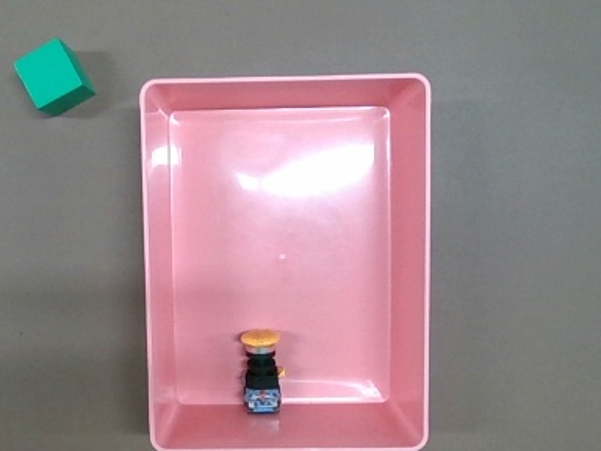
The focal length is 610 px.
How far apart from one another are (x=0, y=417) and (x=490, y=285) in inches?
20.57

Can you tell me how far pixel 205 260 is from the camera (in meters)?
0.607

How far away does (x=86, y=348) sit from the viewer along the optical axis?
60.0 cm

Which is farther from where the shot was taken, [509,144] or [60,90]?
[509,144]

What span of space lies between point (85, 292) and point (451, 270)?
37.1cm

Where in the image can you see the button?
(262, 375)

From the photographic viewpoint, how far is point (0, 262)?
58.9 cm

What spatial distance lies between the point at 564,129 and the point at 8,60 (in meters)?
0.553

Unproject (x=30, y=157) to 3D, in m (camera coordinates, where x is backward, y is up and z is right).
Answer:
(-0.588, 0.069, -0.272)

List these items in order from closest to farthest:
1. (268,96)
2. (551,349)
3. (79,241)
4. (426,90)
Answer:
(426,90) → (268,96) → (79,241) → (551,349)

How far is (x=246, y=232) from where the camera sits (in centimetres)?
60.8

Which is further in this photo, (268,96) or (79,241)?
(79,241)

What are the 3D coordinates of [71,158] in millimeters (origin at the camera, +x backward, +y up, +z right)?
(-591, 67, -230)

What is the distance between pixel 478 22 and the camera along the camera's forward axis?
0.614 metres

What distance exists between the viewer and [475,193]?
621 millimetres

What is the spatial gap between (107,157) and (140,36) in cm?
12.3

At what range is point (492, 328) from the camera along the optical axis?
628mm

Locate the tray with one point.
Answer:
(410, 254)

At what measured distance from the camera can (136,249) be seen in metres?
0.600
